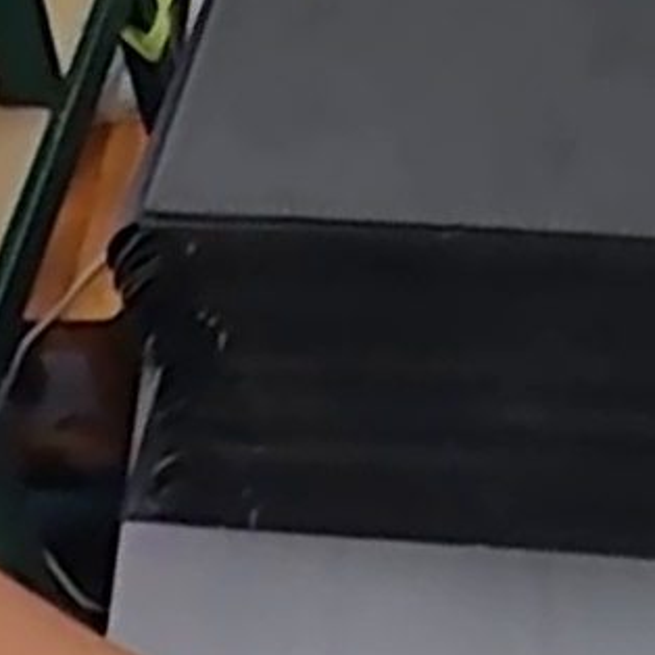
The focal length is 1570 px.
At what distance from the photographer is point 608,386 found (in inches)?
23.16

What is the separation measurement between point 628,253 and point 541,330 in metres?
0.052

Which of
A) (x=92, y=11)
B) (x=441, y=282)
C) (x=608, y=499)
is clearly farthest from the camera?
(x=92, y=11)

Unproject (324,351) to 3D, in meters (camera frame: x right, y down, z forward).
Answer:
(-0.001, 0.009, 0.593)

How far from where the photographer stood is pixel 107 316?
1.173m

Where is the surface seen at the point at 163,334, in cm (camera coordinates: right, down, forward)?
(-6.2, 0.3, 60.3)

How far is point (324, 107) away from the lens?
562 millimetres

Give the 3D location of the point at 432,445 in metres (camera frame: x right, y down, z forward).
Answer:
(0.042, 0.047, 0.623)

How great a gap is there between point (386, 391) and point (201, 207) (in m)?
0.108

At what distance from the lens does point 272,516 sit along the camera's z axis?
667 mm

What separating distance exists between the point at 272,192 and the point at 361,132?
0.039m

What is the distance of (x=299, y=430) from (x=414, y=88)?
0.475ft

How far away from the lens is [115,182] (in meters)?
1.260

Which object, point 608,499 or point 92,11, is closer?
point 608,499

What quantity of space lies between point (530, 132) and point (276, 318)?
0.116 m

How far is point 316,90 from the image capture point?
57.0cm

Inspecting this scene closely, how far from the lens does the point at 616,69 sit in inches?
23.45

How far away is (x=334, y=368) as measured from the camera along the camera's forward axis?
601 millimetres

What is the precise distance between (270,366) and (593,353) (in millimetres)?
123

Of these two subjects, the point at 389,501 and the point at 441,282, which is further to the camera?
the point at 389,501

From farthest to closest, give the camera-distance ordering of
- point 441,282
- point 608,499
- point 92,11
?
point 92,11, point 608,499, point 441,282

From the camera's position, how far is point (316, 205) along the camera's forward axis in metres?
0.543
